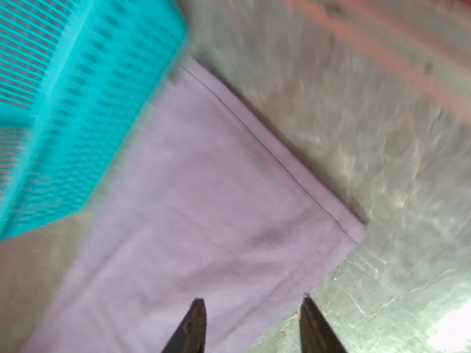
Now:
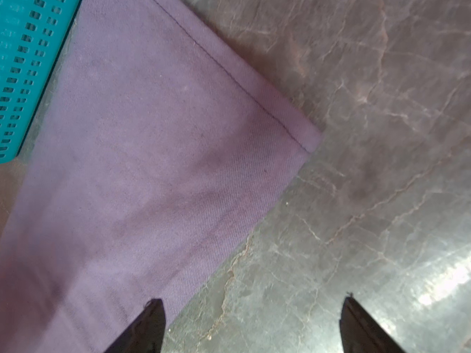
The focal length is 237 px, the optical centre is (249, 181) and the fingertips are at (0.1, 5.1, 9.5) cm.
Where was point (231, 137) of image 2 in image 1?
[289, 222]
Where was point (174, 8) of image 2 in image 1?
[241, 112]
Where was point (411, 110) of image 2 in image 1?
[441, 218]
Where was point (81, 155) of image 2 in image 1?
[148, 216]
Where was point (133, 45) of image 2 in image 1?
[203, 135]
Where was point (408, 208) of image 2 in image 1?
[440, 296]
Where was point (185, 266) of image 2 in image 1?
[242, 323]
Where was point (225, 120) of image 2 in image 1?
[283, 206]
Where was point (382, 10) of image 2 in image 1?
[416, 138]
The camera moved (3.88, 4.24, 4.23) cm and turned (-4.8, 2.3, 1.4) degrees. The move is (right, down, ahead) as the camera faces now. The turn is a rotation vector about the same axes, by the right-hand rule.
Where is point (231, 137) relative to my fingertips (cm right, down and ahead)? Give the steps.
In image 1: (289, 222)
Lens distortion: small, but non-square pixels can throw off triangulation
Depth ≈ 17.0 cm
Right of the camera ≈ -1.3 cm
Down from the camera ≈ -3.0 cm
From the fingertips = (right, down, depth) − fingertips = (-1.3, -3.0, 17.0) − (0.1, 5.1, 9.5) = (-1.4, -8.1, 7.5) cm
Would the fingertips close on that exact spot? no
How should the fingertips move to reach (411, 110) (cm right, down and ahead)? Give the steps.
In image 1: (441, 218)
Lens distortion: small, but non-square pixels can throw off triangulation
Depth ≈ 12.7 cm
Right of the camera ≈ 8.7 cm
Down from the camera ≈ -3.6 cm
From the fingertips = (right, down, depth) − fingertips = (8.7, -3.6, 12.7) − (0.1, 5.1, 9.5) = (8.6, -8.7, 3.2) cm
Would the fingertips close on that exact spot? no
